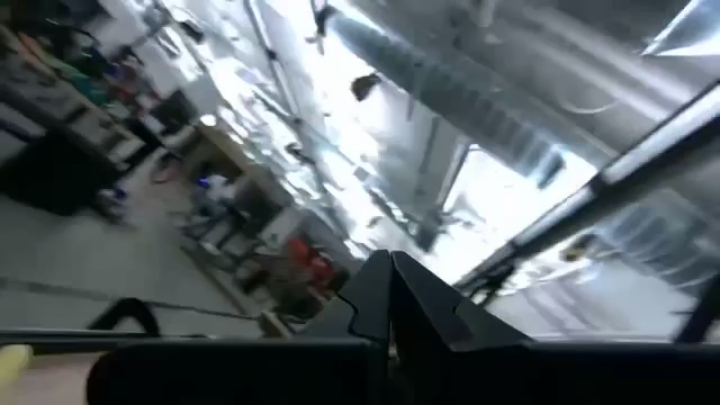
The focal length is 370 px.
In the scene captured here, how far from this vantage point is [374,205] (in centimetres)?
430.1

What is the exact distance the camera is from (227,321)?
145.85 inches

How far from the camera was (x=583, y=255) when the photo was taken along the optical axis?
2.56 metres

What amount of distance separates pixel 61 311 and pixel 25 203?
3.805 feet

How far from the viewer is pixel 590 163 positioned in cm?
208.3

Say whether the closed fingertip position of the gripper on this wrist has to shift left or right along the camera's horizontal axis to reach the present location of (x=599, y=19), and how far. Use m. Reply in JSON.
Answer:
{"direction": "right", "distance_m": 1.039}

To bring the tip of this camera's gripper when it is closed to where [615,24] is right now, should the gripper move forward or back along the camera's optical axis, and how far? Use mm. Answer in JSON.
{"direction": "forward", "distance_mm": 1461}

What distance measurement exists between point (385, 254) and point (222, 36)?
4452 millimetres

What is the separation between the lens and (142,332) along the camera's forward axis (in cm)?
61.0

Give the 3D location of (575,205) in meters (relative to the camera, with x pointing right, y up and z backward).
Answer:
(1.291, 0.004, -2.197)

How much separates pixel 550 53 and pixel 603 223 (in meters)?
1.11

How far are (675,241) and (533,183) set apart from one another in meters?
0.82

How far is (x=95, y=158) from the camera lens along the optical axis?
2.86 m

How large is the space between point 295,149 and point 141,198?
1.88 metres

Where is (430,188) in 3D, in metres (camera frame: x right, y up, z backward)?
(0.628, 0.163, -3.397)

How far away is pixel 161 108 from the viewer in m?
3.89

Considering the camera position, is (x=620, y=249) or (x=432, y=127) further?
(x=432, y=127)

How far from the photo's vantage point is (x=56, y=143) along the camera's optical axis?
257.8 cm

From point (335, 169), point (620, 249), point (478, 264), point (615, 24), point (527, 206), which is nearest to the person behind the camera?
point (615, 24)

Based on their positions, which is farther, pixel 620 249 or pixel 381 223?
pixel 381 223

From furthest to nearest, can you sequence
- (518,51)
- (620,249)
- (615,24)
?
(620,249) → (518,51) → (615,24)

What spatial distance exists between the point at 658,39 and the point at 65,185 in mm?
3774

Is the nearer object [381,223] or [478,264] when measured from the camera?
[478,264]

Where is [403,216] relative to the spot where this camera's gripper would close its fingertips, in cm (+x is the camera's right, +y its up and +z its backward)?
(43.8, -9.9, -393.4)

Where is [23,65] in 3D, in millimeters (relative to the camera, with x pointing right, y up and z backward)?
(-2452, 1011, -2607)

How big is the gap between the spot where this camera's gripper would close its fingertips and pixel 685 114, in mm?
1954

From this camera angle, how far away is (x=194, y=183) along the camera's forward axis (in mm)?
4553
